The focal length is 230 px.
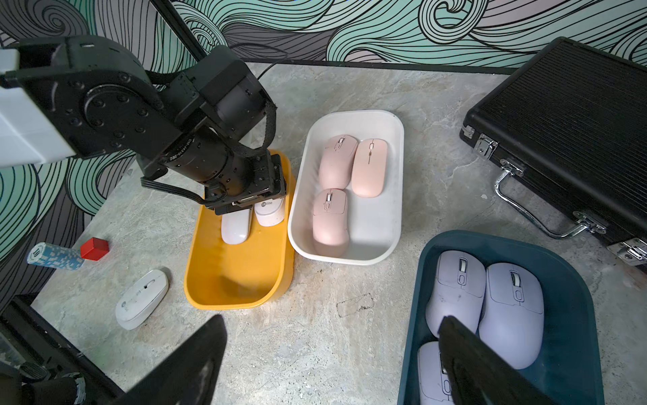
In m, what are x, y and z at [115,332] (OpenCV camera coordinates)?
(-0.376, 0.217, 0.402)

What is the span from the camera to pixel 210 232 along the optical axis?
41.0cm

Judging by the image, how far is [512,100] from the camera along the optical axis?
344 millimetres

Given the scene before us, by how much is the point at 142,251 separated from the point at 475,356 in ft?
1.884

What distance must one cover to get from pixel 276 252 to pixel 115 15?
706mm

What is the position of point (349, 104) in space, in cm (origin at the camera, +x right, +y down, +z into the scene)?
(5.0, -19.9, 50.2)

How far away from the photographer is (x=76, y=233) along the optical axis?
547 mm

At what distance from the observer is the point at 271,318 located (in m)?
0.354

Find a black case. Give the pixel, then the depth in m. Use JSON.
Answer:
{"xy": [578, 122], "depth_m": 0.309}

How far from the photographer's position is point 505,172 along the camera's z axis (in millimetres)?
342

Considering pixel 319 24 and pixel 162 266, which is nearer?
pixel 162 266

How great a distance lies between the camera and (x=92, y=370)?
383mm

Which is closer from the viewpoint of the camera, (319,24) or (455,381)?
(455,381)

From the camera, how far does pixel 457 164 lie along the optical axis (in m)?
0.391

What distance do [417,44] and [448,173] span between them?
285mm

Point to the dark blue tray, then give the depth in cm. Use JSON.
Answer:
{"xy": [578, 316], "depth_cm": 23.6}

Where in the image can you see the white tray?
(350, 258)

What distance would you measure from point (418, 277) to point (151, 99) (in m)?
0.312

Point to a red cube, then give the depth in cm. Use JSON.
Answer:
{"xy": [94, 248], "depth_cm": 45.7}

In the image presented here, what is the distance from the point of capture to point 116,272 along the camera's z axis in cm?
45.2

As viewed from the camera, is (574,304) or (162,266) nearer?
(574,304)
